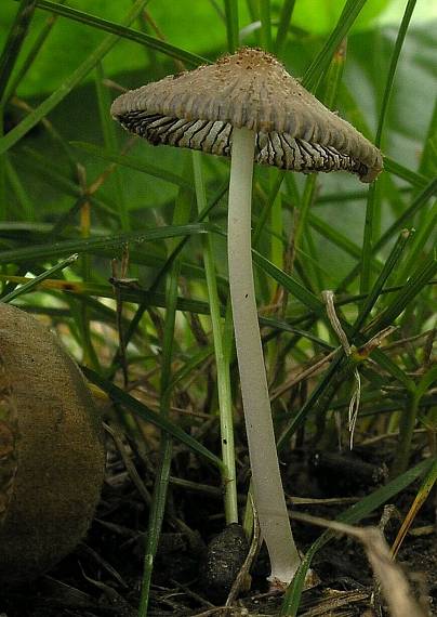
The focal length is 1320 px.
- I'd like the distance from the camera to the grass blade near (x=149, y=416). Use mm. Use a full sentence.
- Along the camera's viewing axis, the grass blade near (x=149, y=416) is 209 mm out.
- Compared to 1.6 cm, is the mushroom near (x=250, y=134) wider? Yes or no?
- Yes.
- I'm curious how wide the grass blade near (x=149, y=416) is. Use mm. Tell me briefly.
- In reality, the grass blade near (x=149, y=416) is 2 mm wide.
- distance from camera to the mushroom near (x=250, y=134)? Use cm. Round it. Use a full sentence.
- The range from the camera to the mushroom near (x=250, y=134) is 19 cm.
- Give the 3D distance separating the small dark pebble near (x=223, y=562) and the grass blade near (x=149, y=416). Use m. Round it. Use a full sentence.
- The 3D distance between the small dark pebble near (x=223, y=562) and the grass blade near (x=149, y=416) comes to 0.03 m.
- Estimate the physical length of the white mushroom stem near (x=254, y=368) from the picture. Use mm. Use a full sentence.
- The actual length of the white mushroom stem near (x=254, y=368) is close to 67 mm.
